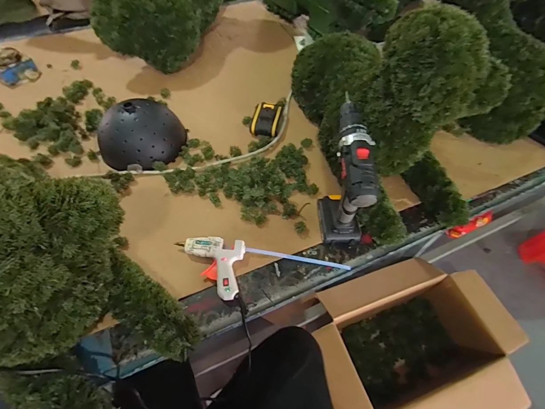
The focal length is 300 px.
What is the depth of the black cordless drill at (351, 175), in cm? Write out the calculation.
Endpoints: (357, 110), (325, 243)
Physical size ≈ 25.4 cm
Apparent size = √((357 − 325)² + (243 − 110)²) = 137 px
Depth = focal length × physical size ÷ apparent size = 300 × 25.4 ÷ 137 = 55.6 cm
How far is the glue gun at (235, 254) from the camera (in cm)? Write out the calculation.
Endpoints: (174, 244), (350, 270)
Physical size ≈ 33.1 cm
Apparent size = √((350 − 174)² + (270 − 244)²) = 178 px
Depth = focal length × physical size ÷ apparent size = 300 × 33.1 ÷ 178 = 55.8 cm
